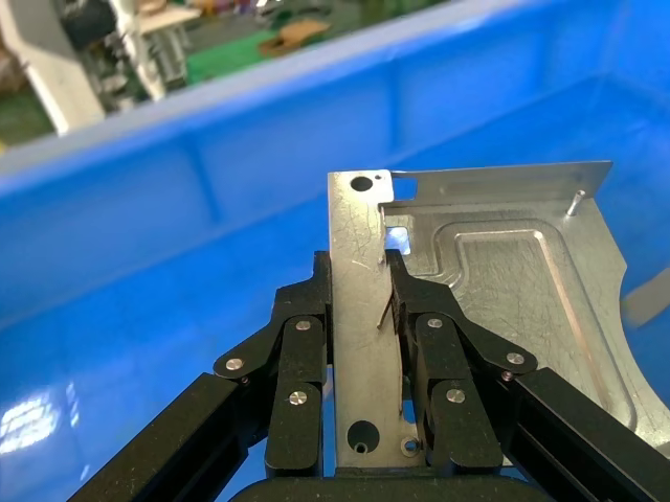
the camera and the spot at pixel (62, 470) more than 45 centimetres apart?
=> no
